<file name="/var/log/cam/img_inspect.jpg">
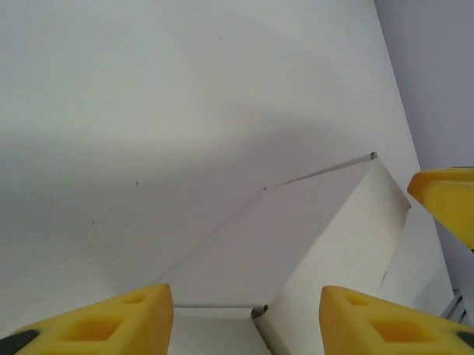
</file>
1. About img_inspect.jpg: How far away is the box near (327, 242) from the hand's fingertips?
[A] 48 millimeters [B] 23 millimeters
A
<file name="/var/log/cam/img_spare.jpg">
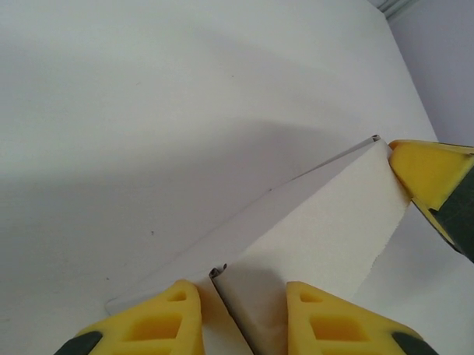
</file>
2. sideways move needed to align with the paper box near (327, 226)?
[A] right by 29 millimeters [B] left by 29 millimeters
A
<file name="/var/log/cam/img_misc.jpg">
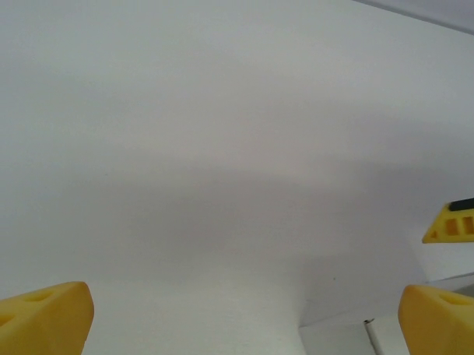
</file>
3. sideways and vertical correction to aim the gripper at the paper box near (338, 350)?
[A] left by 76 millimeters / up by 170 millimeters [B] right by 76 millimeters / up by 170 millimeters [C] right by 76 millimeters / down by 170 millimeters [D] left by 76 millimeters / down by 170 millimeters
C
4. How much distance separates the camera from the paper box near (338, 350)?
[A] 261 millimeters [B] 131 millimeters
A
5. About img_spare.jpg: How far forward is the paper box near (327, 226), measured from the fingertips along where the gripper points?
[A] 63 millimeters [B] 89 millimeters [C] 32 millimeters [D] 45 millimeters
C
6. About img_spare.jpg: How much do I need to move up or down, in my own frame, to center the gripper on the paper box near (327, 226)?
up by 6 millimeters
